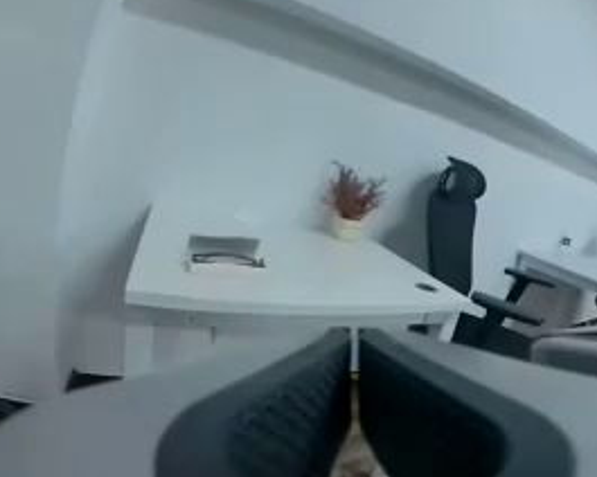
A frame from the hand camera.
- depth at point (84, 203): 1007 mm.
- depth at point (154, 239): 793 mm.
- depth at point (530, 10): 1141 mm.
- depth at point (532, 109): 1319 mm.
